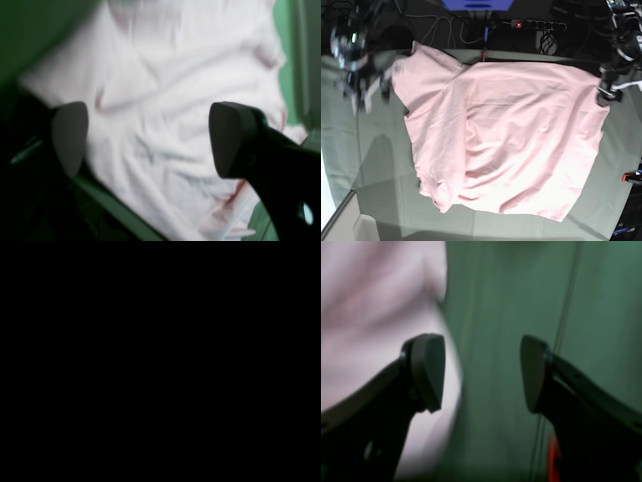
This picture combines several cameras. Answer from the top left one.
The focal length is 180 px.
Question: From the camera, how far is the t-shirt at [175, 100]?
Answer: 272 millimetres

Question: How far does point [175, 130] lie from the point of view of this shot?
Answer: 280 millimetres

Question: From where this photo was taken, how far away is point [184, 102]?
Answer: 287 millimetres

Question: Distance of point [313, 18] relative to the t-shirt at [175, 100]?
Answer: 613 millimetres

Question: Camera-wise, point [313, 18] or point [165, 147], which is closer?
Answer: Point [165, 147]

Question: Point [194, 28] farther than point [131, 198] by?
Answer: 37 millimetres

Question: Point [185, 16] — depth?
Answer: 265 millimetres

